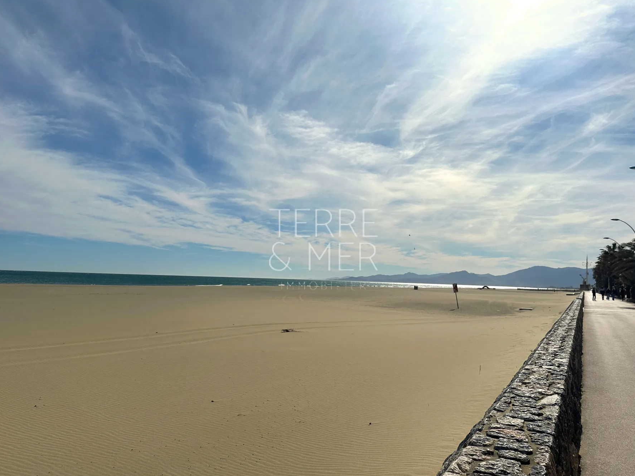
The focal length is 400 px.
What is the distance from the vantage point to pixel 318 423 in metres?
6.78

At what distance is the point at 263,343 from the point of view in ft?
47.6

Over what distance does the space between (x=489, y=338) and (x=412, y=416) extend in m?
11.6

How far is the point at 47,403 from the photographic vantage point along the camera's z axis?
7.52 metres

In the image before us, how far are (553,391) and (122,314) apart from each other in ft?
75.6

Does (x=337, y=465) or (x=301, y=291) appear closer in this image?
(x=337, y=465)

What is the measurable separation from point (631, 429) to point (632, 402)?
5.70 ft

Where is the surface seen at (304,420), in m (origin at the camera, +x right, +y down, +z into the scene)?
(-0.24, 3.25, 6.91)

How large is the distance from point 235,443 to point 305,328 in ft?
45.0

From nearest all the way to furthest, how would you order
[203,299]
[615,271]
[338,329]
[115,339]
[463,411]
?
[463,411], [115,339], [338,329], [203,299], [615,271]

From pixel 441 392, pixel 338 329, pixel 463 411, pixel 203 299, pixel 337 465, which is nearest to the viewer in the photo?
pixel 337 465

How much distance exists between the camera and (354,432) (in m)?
6.44

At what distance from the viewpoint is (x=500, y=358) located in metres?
12.6

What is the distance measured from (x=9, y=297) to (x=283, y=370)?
105 feet

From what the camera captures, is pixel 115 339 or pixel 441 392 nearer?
pixel 441 392

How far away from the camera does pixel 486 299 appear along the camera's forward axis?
47.7 m

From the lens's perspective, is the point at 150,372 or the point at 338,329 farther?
the point at 338,329

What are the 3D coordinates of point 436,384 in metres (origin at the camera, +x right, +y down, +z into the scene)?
(2.89, 3.59, 9.47)

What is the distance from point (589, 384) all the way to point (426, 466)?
5544 millimetres

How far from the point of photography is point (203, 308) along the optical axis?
28142mm

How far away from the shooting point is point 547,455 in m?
3.14

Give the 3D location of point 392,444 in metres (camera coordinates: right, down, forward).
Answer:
(1.14, 3.16, 5.93)

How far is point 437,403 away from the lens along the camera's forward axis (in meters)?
7.99
